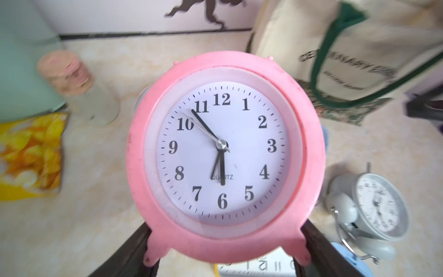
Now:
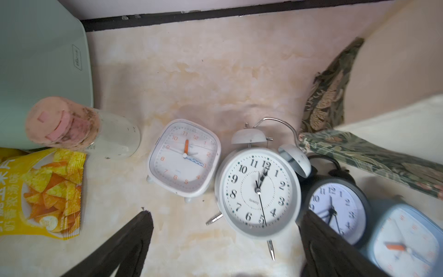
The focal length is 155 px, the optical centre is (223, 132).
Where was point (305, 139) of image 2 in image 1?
hidden
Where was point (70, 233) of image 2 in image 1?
[50, 191]
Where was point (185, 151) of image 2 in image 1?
hidden
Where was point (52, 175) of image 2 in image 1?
[31, 137]
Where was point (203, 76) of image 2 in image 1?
[166, 67]
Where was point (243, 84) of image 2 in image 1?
hidden
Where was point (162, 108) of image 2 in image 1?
[135, 88]
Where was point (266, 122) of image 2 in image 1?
hidden
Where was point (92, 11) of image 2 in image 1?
[62, 28]
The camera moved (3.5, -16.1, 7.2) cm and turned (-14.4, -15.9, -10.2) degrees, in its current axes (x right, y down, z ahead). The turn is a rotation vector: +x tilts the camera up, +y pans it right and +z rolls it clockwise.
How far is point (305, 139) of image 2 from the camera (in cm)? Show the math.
Same point in image 1: hidden, so can't triangulate
Depth by eye ≈ 24.2 cm
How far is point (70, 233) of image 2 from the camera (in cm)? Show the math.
Same point in image 1: (50, 191)
Lens distortion: small, but non-square pixels can throw off triangulation
Depth by eye ≈ 22.1 cm
